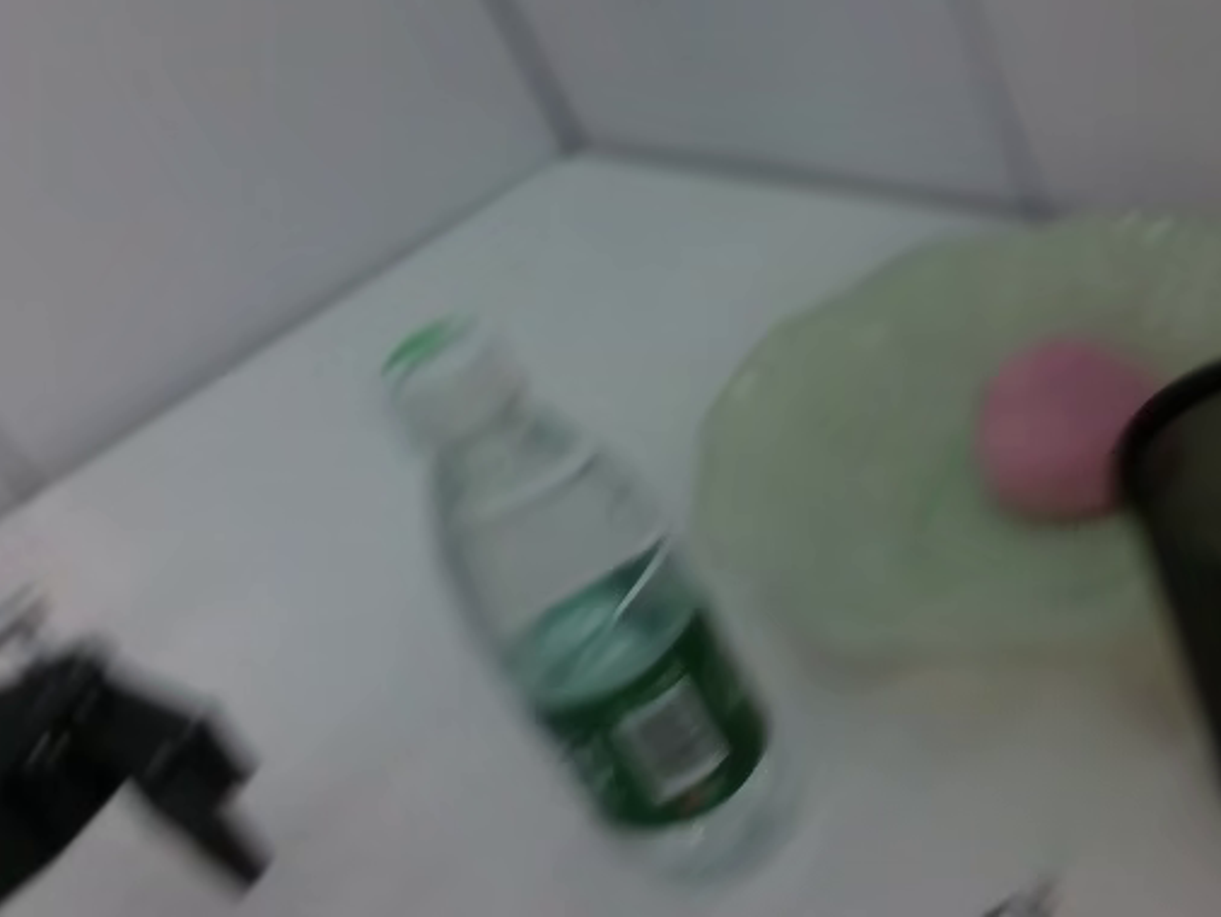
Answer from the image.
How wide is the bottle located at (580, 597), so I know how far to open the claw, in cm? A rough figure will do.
roughly 5cm
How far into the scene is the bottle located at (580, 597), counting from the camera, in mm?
The depth is 368mm.
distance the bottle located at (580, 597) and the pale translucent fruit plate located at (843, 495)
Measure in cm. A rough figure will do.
I get 17cm.
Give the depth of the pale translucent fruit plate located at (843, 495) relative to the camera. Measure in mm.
Around 518mm.
